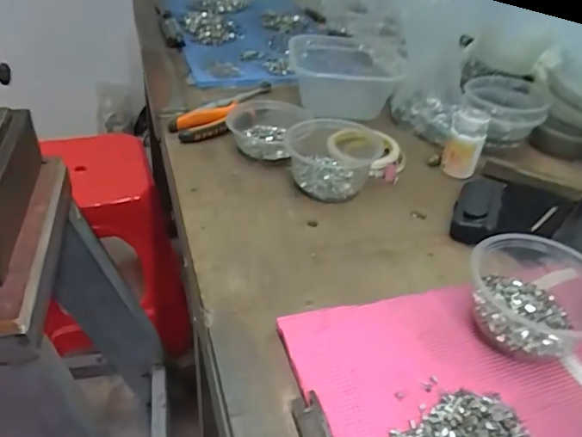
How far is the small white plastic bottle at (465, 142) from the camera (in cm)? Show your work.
Opposite edges: (475, 108), (454, 178)
Physical size ~ 9.7 cm
Apparent size = sqrt((475 - 454)**2 + (178 - 108)**2) = 73 px
Focal length ~ 500 px
Depth = focal length * physical size / apparent size = 500 * 9.7 / 73 = 66.4 cm
